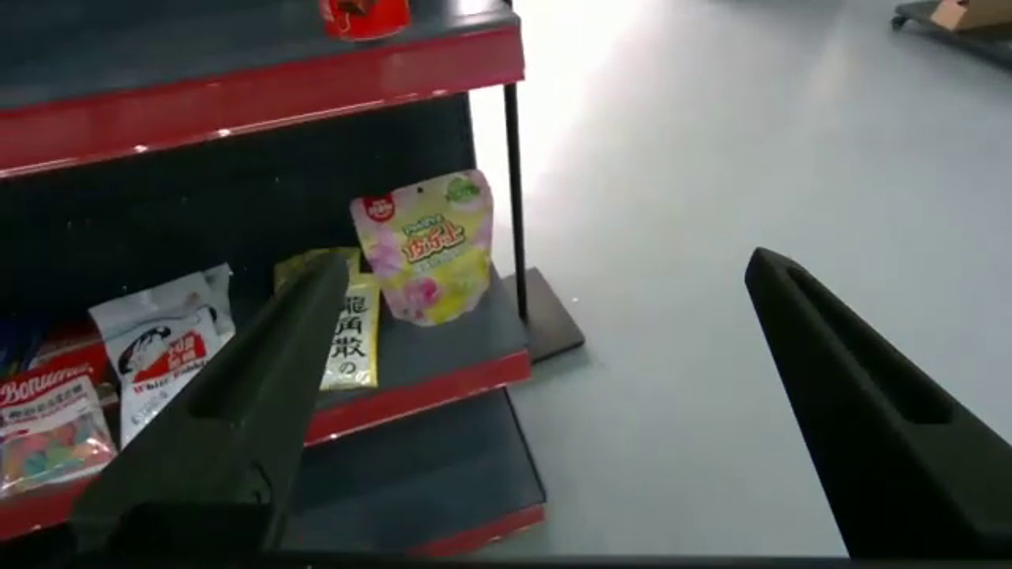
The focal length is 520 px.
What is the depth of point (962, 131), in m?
2.061
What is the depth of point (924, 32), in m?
2.645
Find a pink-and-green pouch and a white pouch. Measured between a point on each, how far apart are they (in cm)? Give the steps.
Pink-and-green pouch: at (424, 244), depth: about 65.9 cm
White pouch: at (158, 339), depth: about 67.9 cm
Offset in the image plane: about 37.3 cm
Depth offset = 67.9 - 65.9 = 2.0 cm
Straight-line distance = sqrt(offset in the image plane^2 + depth offset^2) = sqrt(37.3^2 + 2.0^2) = 37.4 cm
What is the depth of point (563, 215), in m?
1.748
